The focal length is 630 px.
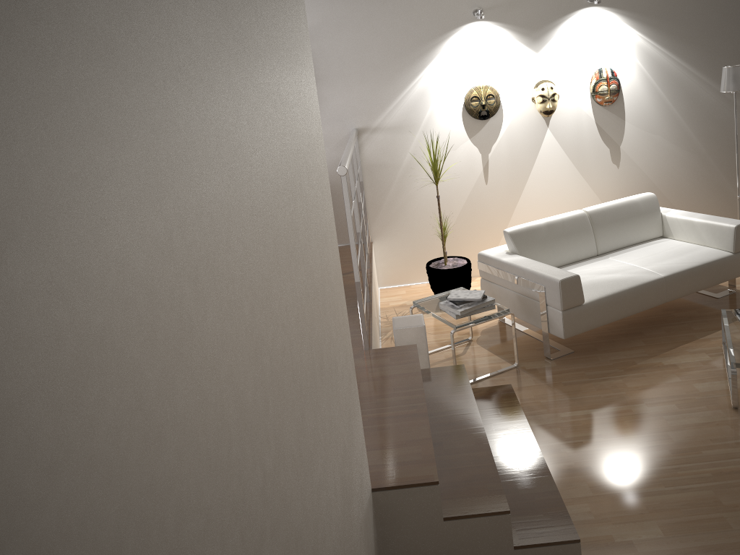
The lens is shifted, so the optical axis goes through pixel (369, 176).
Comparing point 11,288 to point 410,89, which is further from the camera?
point 410,89

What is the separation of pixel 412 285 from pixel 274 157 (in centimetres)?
485

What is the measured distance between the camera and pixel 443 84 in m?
5.56

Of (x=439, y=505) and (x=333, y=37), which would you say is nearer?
(x=439, y=505)

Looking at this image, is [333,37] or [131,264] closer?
[131,264]

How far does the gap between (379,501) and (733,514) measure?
58.5 inches

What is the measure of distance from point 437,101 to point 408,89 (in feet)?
0.91

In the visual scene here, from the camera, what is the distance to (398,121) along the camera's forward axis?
5619mm

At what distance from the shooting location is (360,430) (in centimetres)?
217

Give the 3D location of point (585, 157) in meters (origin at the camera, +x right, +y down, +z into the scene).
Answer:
(1.93, -0.17, 5.66)

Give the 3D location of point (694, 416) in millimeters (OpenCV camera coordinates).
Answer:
(1689, 1250, 3290)

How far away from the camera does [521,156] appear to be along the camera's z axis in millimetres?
5662

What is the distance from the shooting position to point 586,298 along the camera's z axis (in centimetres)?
403

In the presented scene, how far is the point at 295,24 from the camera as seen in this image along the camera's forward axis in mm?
1731

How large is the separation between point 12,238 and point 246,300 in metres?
0.49

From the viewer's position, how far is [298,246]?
1.29 m

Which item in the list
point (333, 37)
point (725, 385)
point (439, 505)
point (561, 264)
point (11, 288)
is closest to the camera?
point (11, 288)

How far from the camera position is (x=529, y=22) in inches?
216

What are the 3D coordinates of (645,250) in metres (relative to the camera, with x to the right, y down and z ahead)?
(2.07, 0.56, 4.76)

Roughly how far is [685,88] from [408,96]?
243 centimetres

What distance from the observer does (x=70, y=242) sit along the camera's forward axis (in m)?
0.38

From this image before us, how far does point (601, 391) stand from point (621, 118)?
278cm

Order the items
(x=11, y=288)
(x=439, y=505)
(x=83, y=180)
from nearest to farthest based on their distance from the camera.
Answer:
1. (x=11, y=288)
2. (x=83, y=180)
3. (x=439, y=505)
